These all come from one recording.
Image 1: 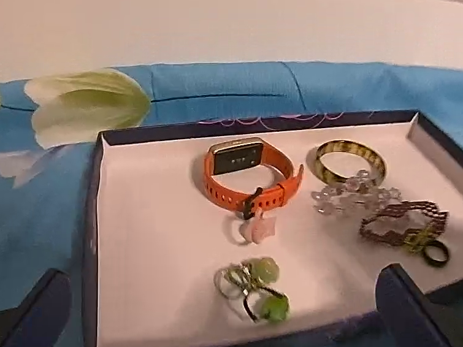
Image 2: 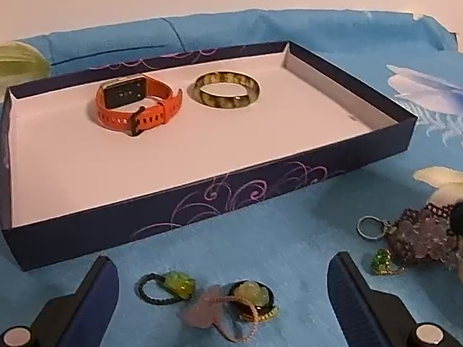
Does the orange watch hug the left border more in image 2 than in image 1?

yes

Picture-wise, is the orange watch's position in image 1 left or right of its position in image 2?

right

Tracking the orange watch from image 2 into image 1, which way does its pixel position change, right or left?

right

